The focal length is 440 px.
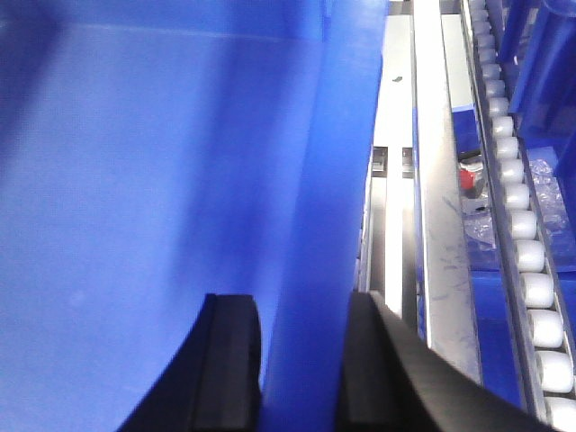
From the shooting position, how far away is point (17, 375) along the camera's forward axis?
253 millimetres

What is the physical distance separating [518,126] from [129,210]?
0.437m

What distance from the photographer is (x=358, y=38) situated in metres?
0.131

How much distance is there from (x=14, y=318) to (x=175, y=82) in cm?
18.0

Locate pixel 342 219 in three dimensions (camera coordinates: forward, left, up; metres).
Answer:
(0.108, -0.014, -0.004)

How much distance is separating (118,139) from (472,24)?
560mm

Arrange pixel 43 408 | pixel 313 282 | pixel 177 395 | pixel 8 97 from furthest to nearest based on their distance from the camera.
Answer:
pixel 8 97
pixel 43 408
pixel 313 282
pixel 177 395

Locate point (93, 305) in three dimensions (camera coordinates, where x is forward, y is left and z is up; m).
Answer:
(0.263, 0.114, -0.062)

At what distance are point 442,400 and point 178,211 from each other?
0.232m

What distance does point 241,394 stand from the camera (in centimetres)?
7.5

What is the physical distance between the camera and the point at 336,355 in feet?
0.285

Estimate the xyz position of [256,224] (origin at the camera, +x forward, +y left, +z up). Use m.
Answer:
(0.273, 0.018, -0.015)

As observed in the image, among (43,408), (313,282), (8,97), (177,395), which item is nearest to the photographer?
(177,395)

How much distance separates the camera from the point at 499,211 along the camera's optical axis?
0.431 meters

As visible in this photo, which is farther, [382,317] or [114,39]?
[114,39]

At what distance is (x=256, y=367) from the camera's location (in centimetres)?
9.0

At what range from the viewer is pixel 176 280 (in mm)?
263

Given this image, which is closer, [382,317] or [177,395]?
[177,395]

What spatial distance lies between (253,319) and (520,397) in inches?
11.66

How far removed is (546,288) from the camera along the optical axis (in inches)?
15.41

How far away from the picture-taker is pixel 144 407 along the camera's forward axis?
0.071 metres

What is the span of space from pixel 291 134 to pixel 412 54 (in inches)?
12.09

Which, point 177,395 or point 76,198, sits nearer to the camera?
point 177,395
